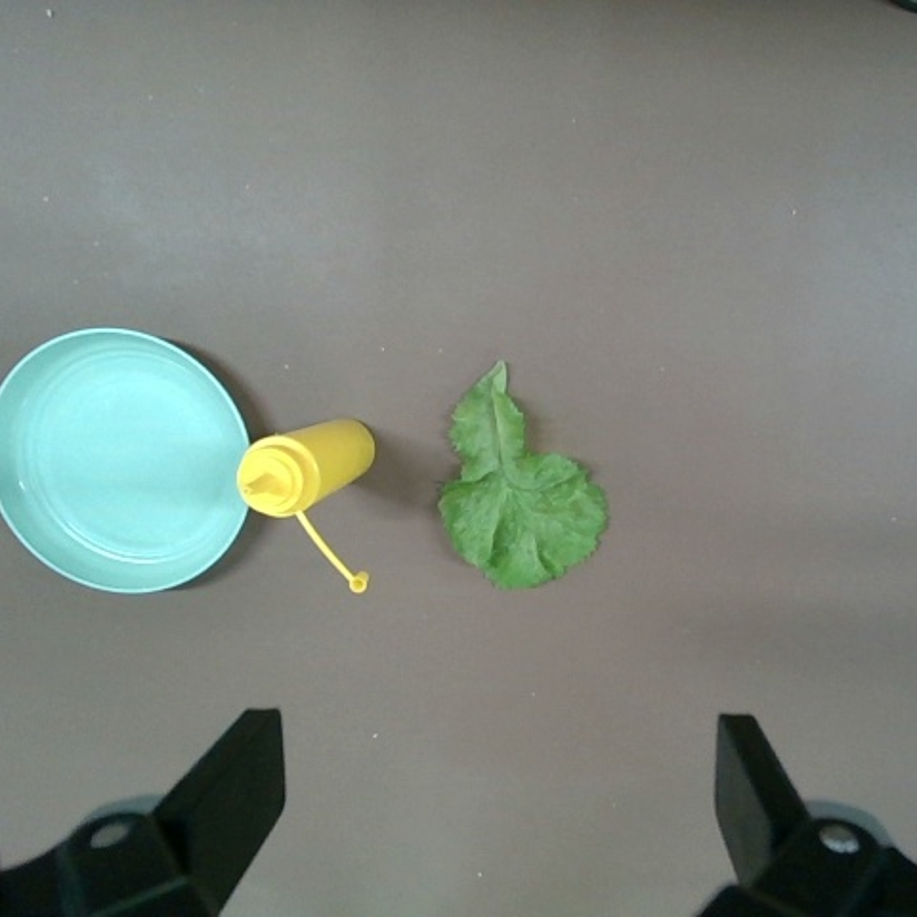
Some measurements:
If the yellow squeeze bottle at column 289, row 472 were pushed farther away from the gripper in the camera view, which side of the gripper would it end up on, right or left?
left

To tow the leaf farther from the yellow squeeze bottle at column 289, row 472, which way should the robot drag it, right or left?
right

